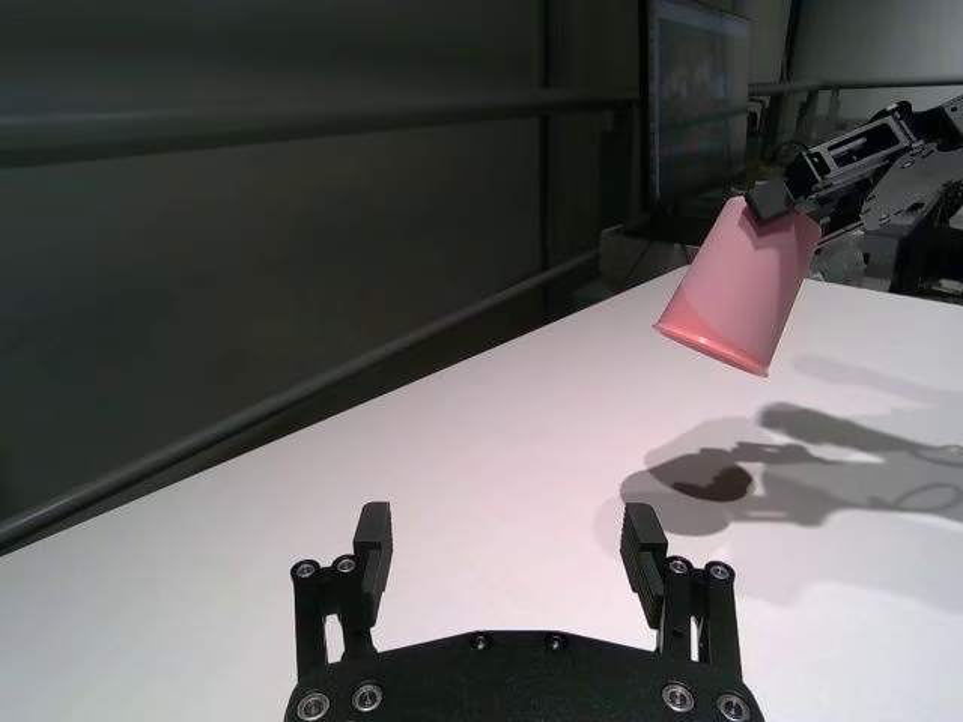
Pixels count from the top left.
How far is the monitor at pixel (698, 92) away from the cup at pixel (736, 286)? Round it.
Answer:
Approx. 102 cm
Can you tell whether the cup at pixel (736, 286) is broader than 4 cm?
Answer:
Yes
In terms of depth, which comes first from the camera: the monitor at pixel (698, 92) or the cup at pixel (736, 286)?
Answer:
The cup
